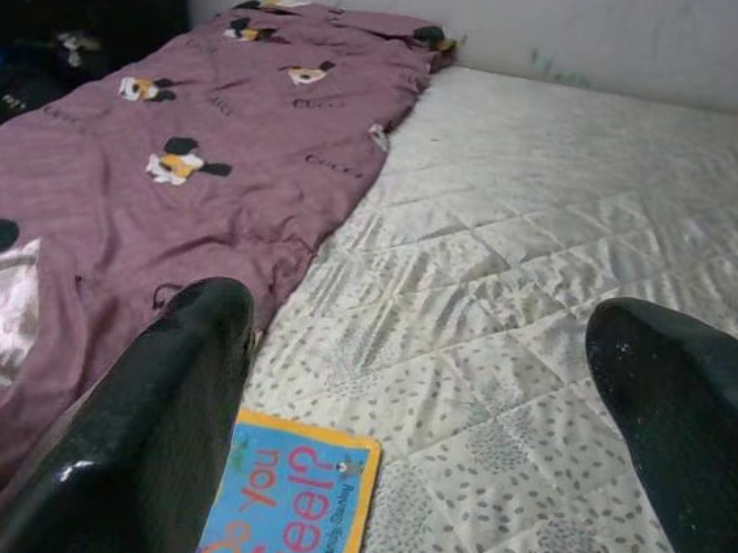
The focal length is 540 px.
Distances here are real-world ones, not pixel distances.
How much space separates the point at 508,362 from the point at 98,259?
18.45 inches

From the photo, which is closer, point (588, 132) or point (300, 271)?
point (300, 271)

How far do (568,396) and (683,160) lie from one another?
0.728 meters

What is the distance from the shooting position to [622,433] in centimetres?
8.8

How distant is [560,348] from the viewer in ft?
1.892

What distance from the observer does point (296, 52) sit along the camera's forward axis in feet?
4.000

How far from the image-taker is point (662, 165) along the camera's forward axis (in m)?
0.978

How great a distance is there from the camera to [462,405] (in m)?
0.508

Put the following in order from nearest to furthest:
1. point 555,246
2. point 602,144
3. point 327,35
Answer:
point 555,246 < point 602,144 < point 327,35

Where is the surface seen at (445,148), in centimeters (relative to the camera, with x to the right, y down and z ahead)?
(14.0, -23.5, 96.1)

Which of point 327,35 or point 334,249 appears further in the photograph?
point 327,35

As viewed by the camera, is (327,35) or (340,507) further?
(327,35)

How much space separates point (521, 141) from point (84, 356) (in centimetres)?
84.9

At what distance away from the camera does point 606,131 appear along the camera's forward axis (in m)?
1.093

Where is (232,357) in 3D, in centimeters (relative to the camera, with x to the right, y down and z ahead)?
(-2.3, 1.4, 9.1)

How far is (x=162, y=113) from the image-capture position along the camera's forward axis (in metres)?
0.955

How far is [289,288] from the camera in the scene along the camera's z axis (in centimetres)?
62.3

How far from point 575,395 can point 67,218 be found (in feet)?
2.089

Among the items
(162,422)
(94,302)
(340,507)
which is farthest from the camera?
(94,302)

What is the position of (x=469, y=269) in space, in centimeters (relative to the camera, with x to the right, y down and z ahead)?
(13.0, -0.8, 68.0)

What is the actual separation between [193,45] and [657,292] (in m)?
1.111

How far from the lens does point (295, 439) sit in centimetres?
45.9

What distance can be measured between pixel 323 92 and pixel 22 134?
1.719 ft
